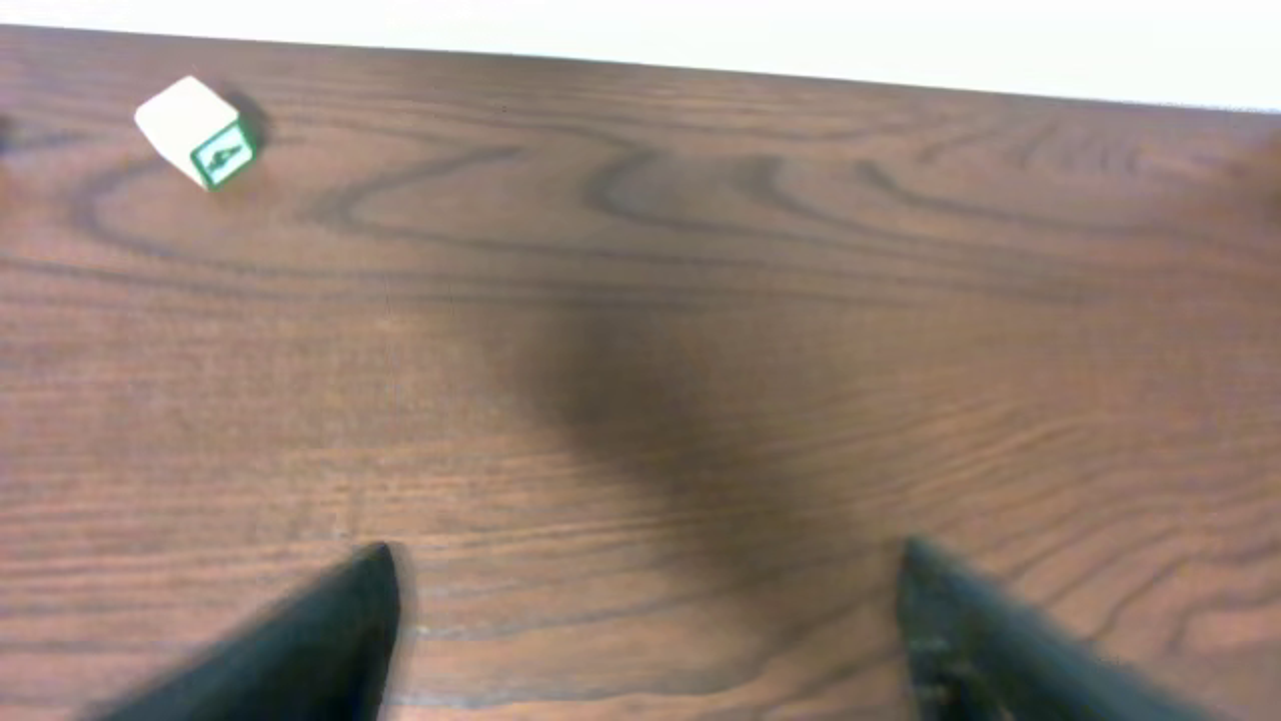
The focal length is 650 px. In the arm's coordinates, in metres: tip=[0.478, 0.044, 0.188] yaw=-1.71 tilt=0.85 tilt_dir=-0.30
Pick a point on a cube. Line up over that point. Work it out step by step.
Cube: at (189, 121)
Going straight down, the gripper lands at: (552, 623)
Error right in the picture ≈ -0.174 m
Error up in the picture ≈ 0.203 m
Picture right, in the arm's axes = (cos(yaw), sin(yaw)) = (cos(-1.71), sin(-1.71)) = (-0.139, -0.990)
Picture up, in the arm's axes = (-sin(yaw), cos(yaw)) = (0.990, -0.139)
Move = error right · picture right + error up · picture up = -0.174 · (-0.139, -0.990) + 0.203 · (0.990, -0.139) = (0.225, 0.144) m
Goal = tip + move = (0.478, 0.044) + (0.225, 0.144) = (0.703, 0.188) m
Distance to move = √(0.225² + 0.144²) = 0.267 m
Already lined up (within 0.02 m)? 0.267 ≥ 0.02, so no
